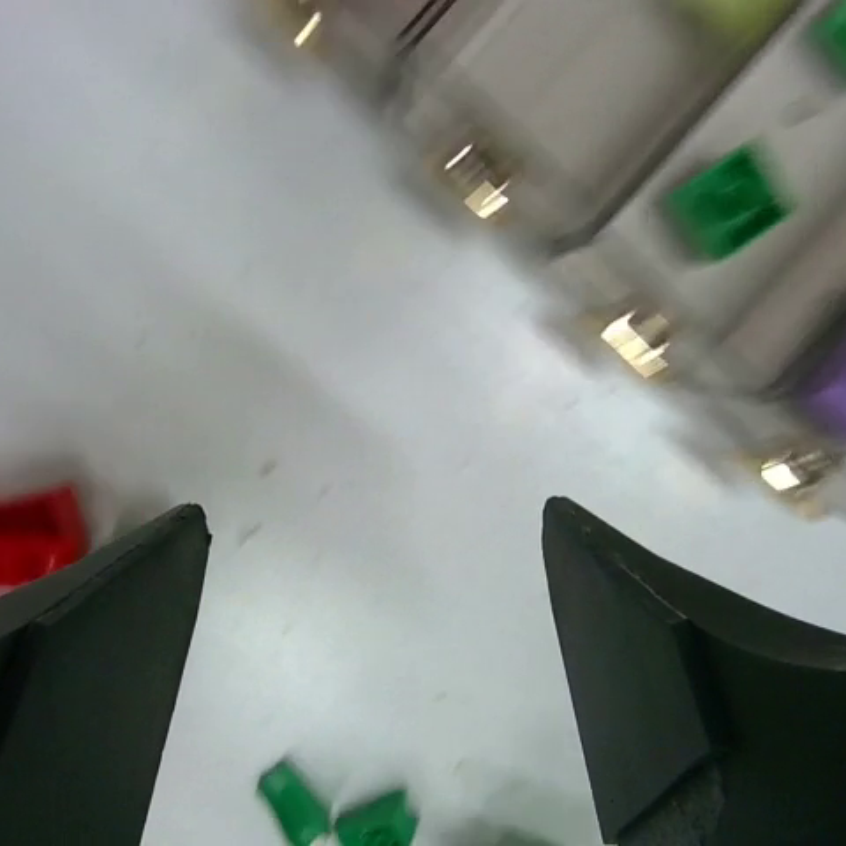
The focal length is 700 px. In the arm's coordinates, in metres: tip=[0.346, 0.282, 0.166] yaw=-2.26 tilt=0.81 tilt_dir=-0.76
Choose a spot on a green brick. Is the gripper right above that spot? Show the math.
Green brick: at (730, 203)
Going straight down, the gripper lands at: (363, 452)
Gap right in the image ≈ 0.141 m
Gap up in the image ≈ 0.095 m
Image right, in the arm's axes = (cos(yaw), sin(yaw)) = (cos(-2.26), sin(-2.26)) = (-0.636, -0.772)
Image up, in the arm's axes = (-sin(yaw), cos(yaw)) = (0.772, -0.636)
Move = gap right × image right + gap up × image up = 0.141 × (-0.636, -0.772) + 0.095 × (0.772, -0.636) = (-0.016, -0.169) m
New position = tip + move = (0.346, 0.282) + (-0.016, -0.169) = (0.330, 0.113) m
Distance to move = √((-0.016)² + (-0.169)²) = 0.170 m
Lined up (within 0.02 m)? 0.170 ≥ 0.02, so no
